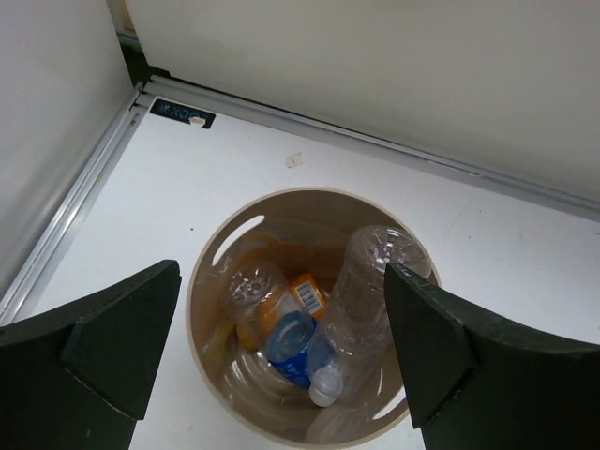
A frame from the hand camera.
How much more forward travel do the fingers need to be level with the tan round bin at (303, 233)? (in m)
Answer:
0.144
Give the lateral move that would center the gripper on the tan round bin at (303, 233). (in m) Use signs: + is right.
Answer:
0.014
